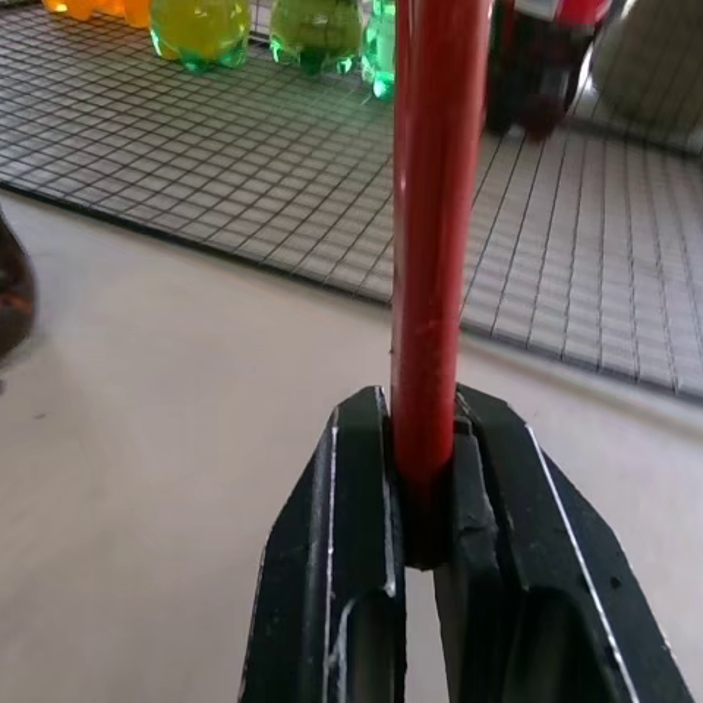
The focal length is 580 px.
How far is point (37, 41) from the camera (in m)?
0.35
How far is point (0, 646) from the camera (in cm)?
10.7
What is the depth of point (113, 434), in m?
0.15
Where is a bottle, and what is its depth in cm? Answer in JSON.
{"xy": [201, 35], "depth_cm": 32.6}
